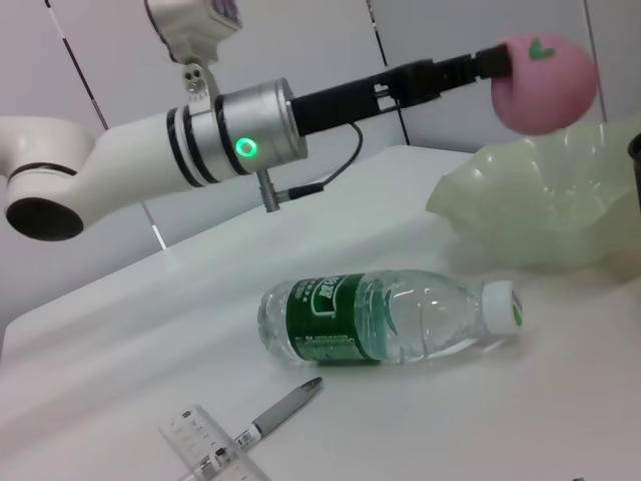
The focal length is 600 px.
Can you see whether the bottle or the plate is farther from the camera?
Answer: plate
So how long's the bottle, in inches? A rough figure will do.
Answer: 7
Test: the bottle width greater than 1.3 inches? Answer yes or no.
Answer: yes
